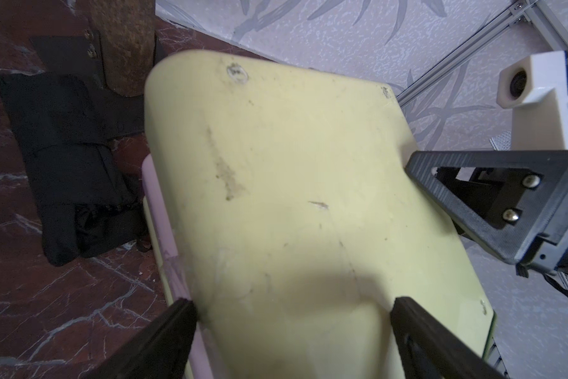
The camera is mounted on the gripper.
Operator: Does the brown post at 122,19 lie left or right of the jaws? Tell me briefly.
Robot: Relative to the end effector, the brown post at 122,19 falls on the left.
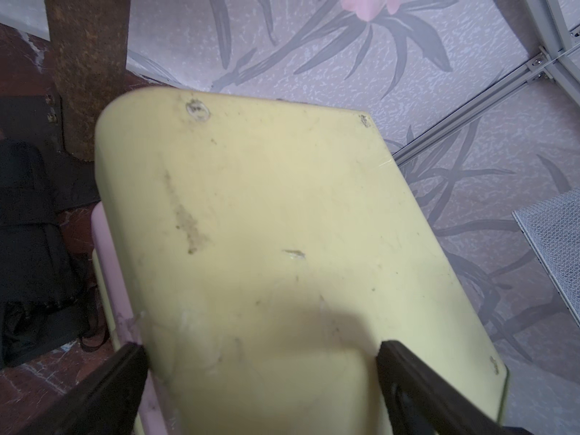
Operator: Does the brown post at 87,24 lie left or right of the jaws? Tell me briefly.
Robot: Relative to the end effector, the brown post at 87,24 falls on the left.
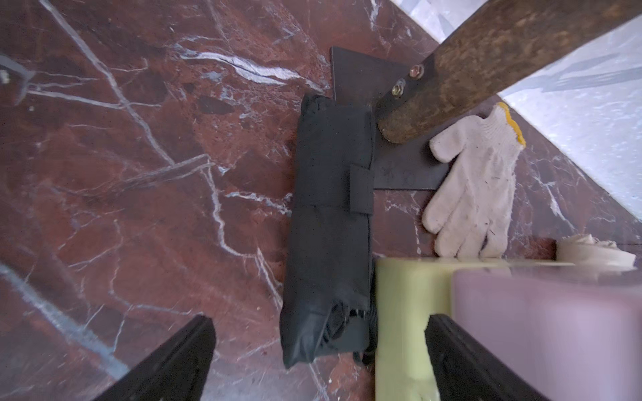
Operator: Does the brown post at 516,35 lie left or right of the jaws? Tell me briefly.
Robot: Relative to the end effector, the brown post at 516,35 falls on the right.
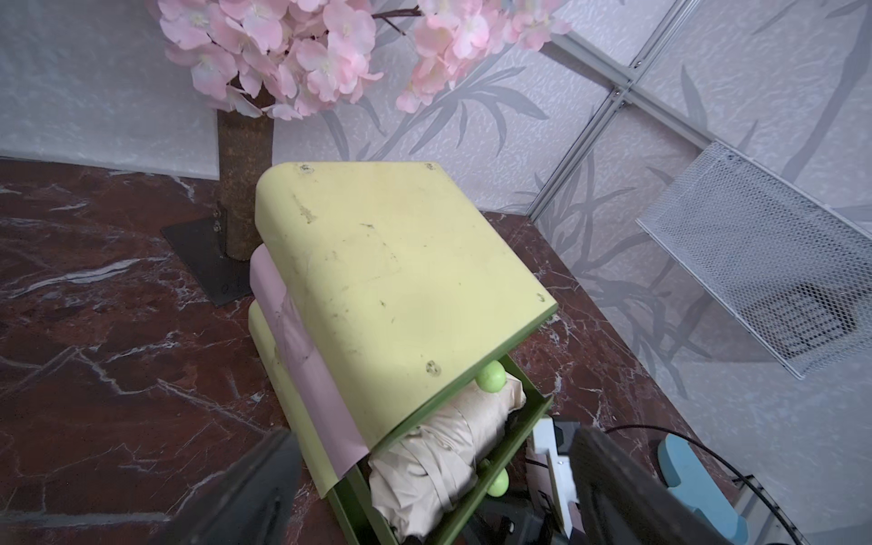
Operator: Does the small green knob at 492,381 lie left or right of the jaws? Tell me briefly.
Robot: Relative to the end effector, the small green knob at 492,381 falls on the right.
